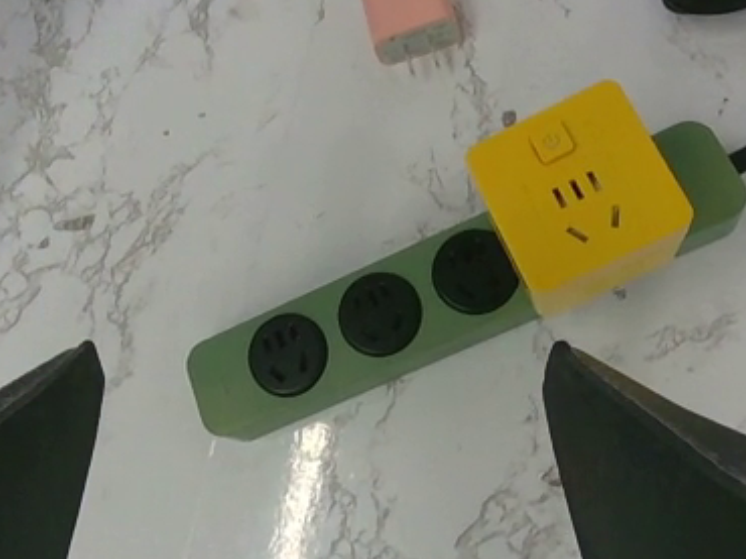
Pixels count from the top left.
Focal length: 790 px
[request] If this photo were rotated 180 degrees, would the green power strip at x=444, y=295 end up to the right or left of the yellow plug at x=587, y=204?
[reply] right
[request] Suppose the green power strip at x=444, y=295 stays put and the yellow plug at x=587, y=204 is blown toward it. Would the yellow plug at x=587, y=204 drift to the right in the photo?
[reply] no
